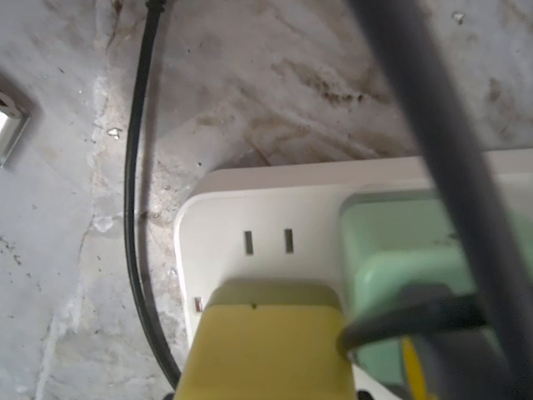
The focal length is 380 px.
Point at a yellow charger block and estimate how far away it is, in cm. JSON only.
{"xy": [265, 376], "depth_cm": 8.1}
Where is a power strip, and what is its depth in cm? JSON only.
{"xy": [258, 218], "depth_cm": 11.3}
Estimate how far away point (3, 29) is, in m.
0.132
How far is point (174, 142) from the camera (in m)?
0.134
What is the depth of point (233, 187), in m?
0.115
